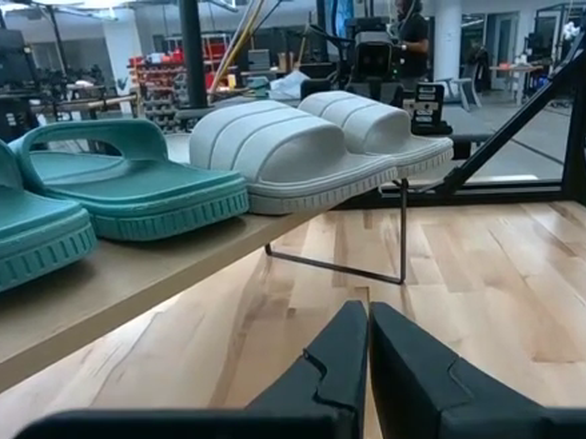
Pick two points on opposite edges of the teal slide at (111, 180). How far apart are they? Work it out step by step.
Physical span ~ 12.1 cm
Edges: (27, 185), (239, 175)
Span in pixels = sqrt((239 - 27)**2 + (185 - 175)**2) = 212 px
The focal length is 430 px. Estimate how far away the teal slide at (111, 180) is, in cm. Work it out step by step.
Depth = focal length * physical span / span in pixels = 430 * 12.1 / 212 = 24.5 cm
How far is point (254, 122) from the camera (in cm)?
30.8
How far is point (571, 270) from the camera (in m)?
0.515
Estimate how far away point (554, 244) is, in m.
0.575
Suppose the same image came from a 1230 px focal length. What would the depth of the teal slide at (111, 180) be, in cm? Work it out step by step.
Depth = focal length * physical span / span in pixels = 1230 * 12.1 / 212 = 70.2 cm
